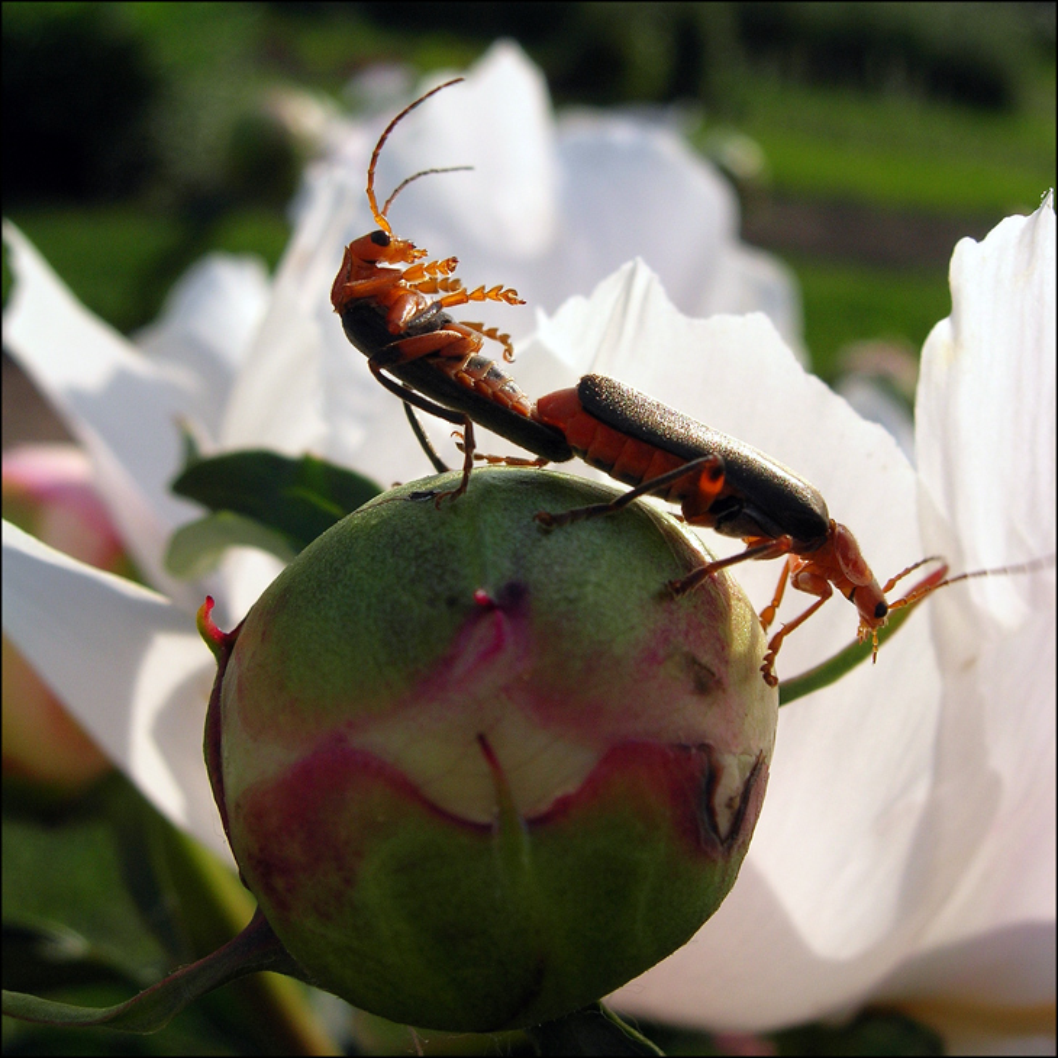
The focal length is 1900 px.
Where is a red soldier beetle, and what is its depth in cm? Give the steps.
Pixel: (732, 502)
Edges: (541, 397), (1028, 571)
Size in the image = √((1028 − 541)² + (571 − 397)²) = 517 px
True size ≈ 2.0 cm
Distance from the camera = focal length × true size ÷ size in the image = 1900 × 2.0 ÷ 517 = 7.4 cm
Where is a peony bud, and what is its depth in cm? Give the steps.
Pixel: (490, 751)
Edges: (255, 890), (742, 599)
Size in the image = √((742 − 255)² + (890 − 599)²) = 567 px
True size ≈ 2.0 cm
Distance from the camera = focal length × true size ÷ size in the image = 1900 × 2.0 ÷ 567 = 6.7 cm
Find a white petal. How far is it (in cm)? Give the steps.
Pixel: (886, 789)
Edges: (851, 1003), (996, 273)
Size in the image = √((996 − 851)² + (1003 − 273)²) = 744 px
True size ≈ 3.5 cm
Distance from the camera = focal length × true size ÷ size in the image = 1900 × 3.5 ÷ 744 = 8.9 cm
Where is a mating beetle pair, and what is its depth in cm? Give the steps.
Pixel: (597, 432)
Edges: (342, 270), (905, 606)
Size in the image = √((905 − 342)² + (606 − 270)²) = 656 px
True size ≈ 2.6 cm
Distance from the camera = focal length × true size ÷ size in the image = 1900 × 2.6 ÷ 656 = 7.5 cm
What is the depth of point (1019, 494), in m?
0.086
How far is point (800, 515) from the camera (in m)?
0.073
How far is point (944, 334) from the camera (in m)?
0.081
